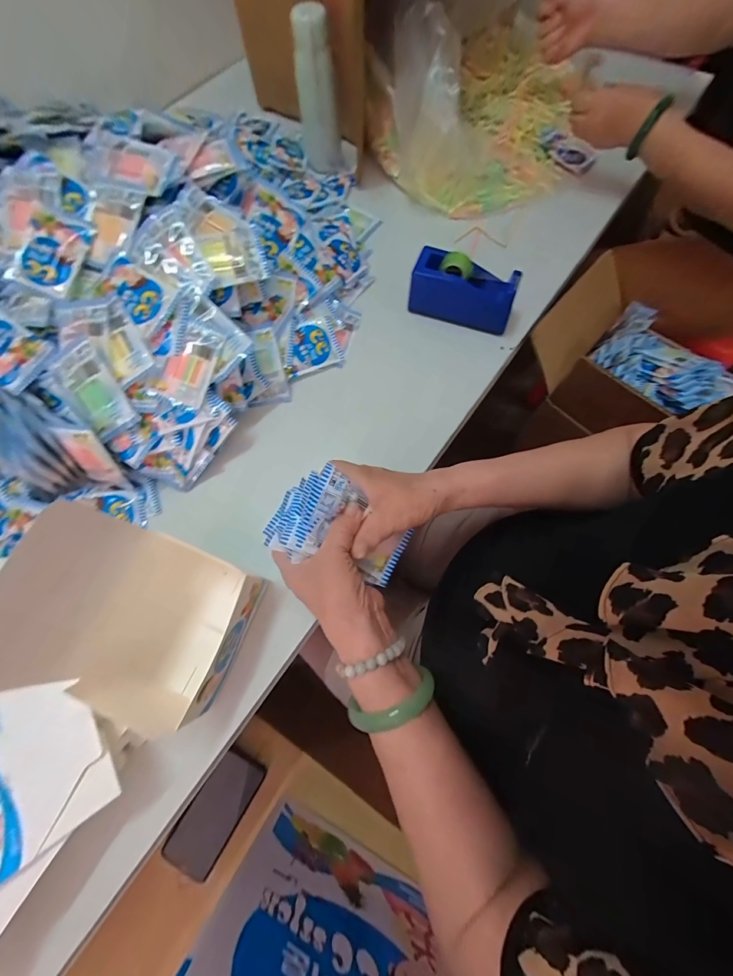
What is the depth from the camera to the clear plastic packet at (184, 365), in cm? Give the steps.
Opposite edges: (197, 324), (172, 403)
Real size across the line of sight ≈ 9.7 cm
Size in pixels = √((197 - 172)² + (403 - 324)²) = 83 px
Focal length ≈ 350 px
Distance = focal length × real size / size in pixels = 350 × 9.7 / 83 = 40.9 cm
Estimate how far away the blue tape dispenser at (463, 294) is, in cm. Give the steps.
Opposite edges: (410, 276), (513, 303)
Real size across the line of sight ≈ 15.4 cm
Size in pixels = √((513 - 410)² + (303 - 276)²) = 106 px
Distance = focal length × real size / size in pixels = 350 × 15.4 / 106 = 50.8 cm
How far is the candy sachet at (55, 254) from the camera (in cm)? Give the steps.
Opposite edges: (62, 217), (31, 289)
Real size across the line of sight ≈ 8.9 cm
Size in pixels = √((62 - 31)² + (289 - 217)²) = 78 px
Distance = focal length × real size / size in pixels = 350 × 8.9 / 78 = 39.9 cm
